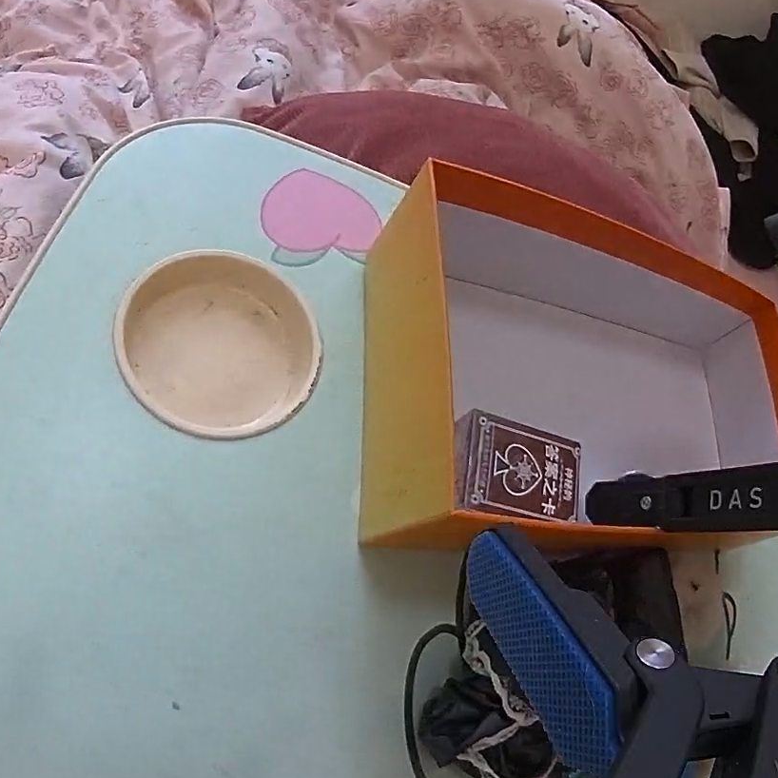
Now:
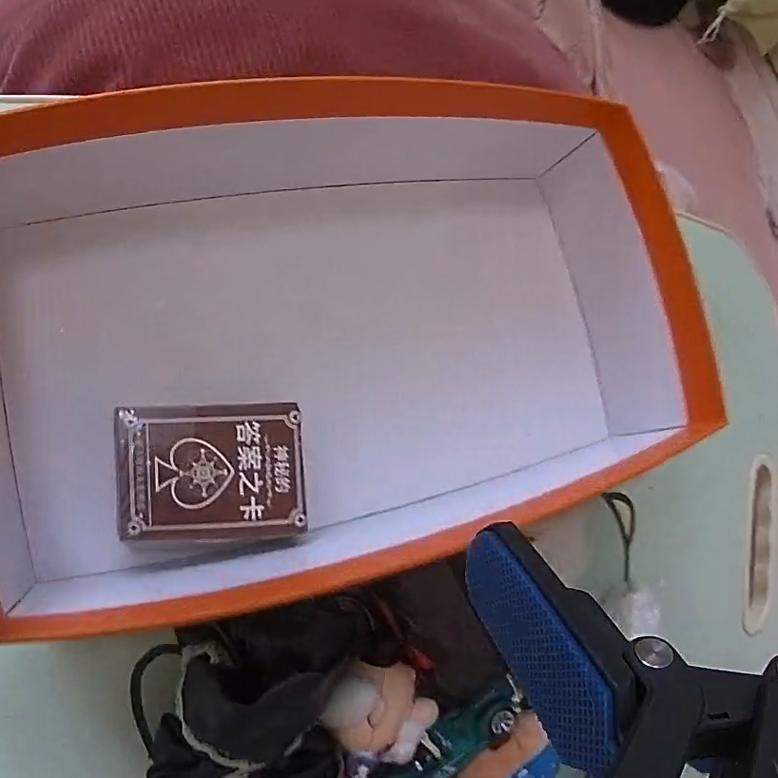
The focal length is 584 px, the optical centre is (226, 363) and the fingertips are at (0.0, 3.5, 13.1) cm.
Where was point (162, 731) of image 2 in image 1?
[446, 696]
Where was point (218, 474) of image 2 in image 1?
[532, 475]
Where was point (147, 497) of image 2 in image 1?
[488, 479]
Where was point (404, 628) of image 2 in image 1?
[633, 614]
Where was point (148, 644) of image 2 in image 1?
[433, 622]
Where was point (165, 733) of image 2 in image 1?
[452, 695]
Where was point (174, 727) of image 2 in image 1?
[463, 686]
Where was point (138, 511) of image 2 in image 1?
[480, 487]
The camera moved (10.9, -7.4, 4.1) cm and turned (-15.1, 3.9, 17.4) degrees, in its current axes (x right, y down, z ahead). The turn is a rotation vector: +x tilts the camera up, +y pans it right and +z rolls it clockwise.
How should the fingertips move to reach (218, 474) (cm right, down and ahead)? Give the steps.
Match in image 1: (532, 475)
Lens distortion: too large to triangulate
Depth: about 16.7 cm
Right of the camera = (x - centre x) * depth / focal length = (218 - 226) * 16.7 / 584 = -0.2 cm
Down from the camera = (y - centre y) * depth / focal length = (474 - 363) * 16.7 / 584 = 3.2 cm
Offset = (right, down, depth) - fingertips = (-0.2, 3.2, 16.7) - (0.0, 3.5, 13.1) = (-0.2, -0.3, 3.6) cm
Would the fingertips close on that exact spot? no
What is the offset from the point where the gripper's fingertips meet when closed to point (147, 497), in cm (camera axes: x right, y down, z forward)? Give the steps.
Match in image 1: (488, 479)
Lens distortion: too large to triangulate
Depth: about 16.3 cm
Right of the camera = (x - centre x) * depth / focal length = (147 - 226) * 16.3 / 584 = -2.2 cm
Down from the camera = (y - centre y) * depth / focal length = (497 - 363) * 16.3 / 584 = 3.7 cm
Offset = (right, down, depth) - fingertips = (-2.2, 3.7, 16.3) - (0.0, 3.5, 13.1) = (-2.2, 0.2, 3.2) cm
Would the fingertips close on that exact spot? no
